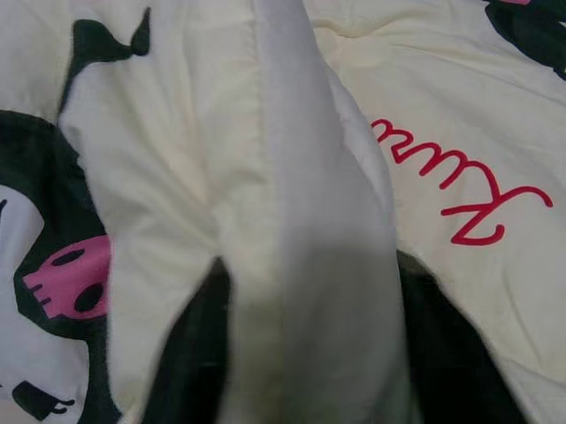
(1) Estimate how far from the lens the spot at pixel [320, 164] is.
A. 1.9 centimeters
B. 3.8 centimeters
C. 7.5 centimeters
D. 14.9 centimeters
Solution: C
(2) For this photo, is the spot at pixel [541, 120] or the cream fabric at [301, 266] closer to the camera?
A. the cream fabric at [301, 266]
B. the spot at pixel [541, 120]
Solution: A
(3) For my depth test, please say which of the spot at pixel [229, 409] and the spot at pixel [468, 255] is the farther object.
A. the spot at pixel [468, 255]
B. the spot at pixel [229, 409]
Solution: A
(4) If you measured from the camera, would the spot at pixel [143, 131] or the spot at pixel [243, 184] be closer?
A. the spot at pixel [143, 131]
B. the spot at pixel [243, 184]
Solution: B
(5) How much distance separates the camera from the spot at pixel [249, 288]?
A. 7.0 centimeters
B. 10.2 centimeters
Solution: A
